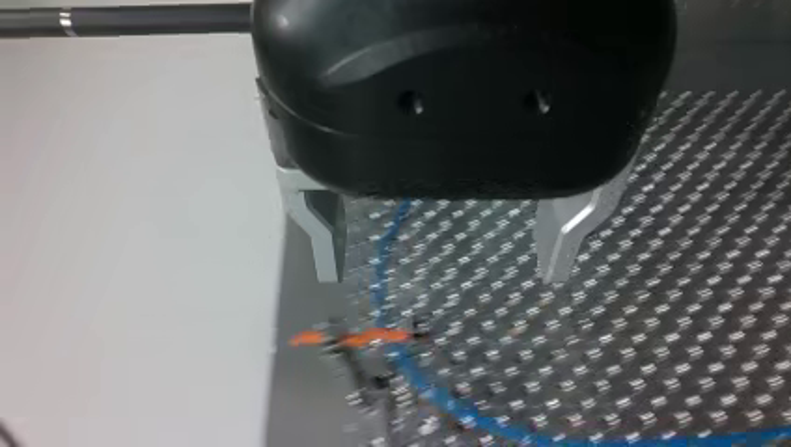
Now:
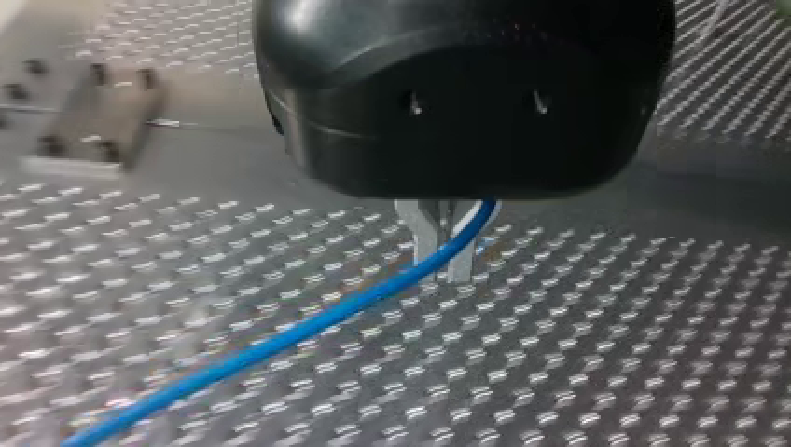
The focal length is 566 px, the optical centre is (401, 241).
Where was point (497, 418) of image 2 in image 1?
[731, 210]
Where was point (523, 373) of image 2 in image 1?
[743, 184]
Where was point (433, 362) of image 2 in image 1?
[683, 181]
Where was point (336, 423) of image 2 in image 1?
[633, 217]
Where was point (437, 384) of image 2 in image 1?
[689, 194]
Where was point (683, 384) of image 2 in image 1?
out of view
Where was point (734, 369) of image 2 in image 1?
out of view
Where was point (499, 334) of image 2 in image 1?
[723, 162]
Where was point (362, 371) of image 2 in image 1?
[640, 189]
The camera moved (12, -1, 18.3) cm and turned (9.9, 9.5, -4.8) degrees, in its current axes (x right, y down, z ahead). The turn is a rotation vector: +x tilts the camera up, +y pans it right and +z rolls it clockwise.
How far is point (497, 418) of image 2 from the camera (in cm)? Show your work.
In image 1: (731, 210)
Lens distortion: small
Corrected for the turn = (731, 210) rotated by (-9.9, -9.5, 4.8) degrees = (615, 329)
Disparity in x = 615 − 497 = 118 px
Pixels from centre = 615 − 401 = 214 px
Depth = (focal length × move right − pixels from centre × move ahead) ÷ disparity = (566 × 12 − 214 × 18.3) ÷ 118 = (6792 − 3916.2) ÷ 118 = 2875.8 ÷ 118 = 24.4 cm
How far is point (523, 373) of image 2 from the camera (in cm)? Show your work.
In image 1: (743, 184)
Lens distortion: small
Corrected for the turn = (743, 184) rotated by (-9.9, -9.5, 4.8) degrees = (625, 306)
Disparity in x = 625 − 523 = 102 px
Pixels from centre = 625 − 401 = 224 px
Depth = (focal length × move right − pixels from centre × move ahead) ÷ disparity = (566 × 12 − 224 × 18.3) ÷ 102 = (6792 − 4099.2) ÷ 102 = 2692.8 ÷ 102 = 26.4 cm
